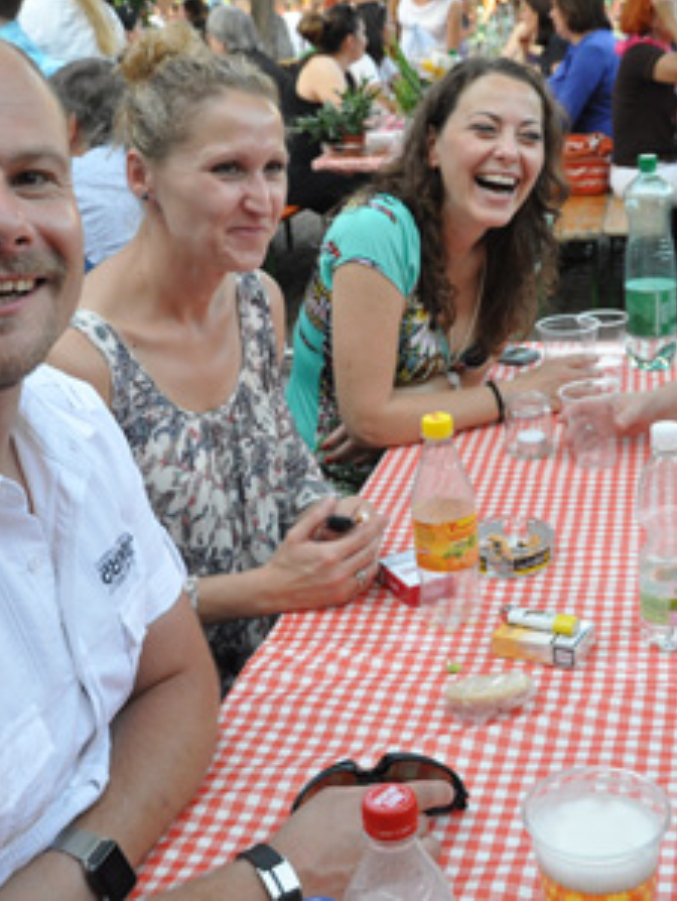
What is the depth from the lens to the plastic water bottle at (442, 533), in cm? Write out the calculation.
Edges: (438, 412), (453, 630)
Physical span across the line of sight ≈ 38.8 cm
Span in pixels = √((453 − 438)² + (630 − 412)²) = 219 px
Focal length ≈ 1200 px
Depth = focal length × physical span ÷ span in pixels = 1200 × 38.8 ÷ 219 = 212.6 cm
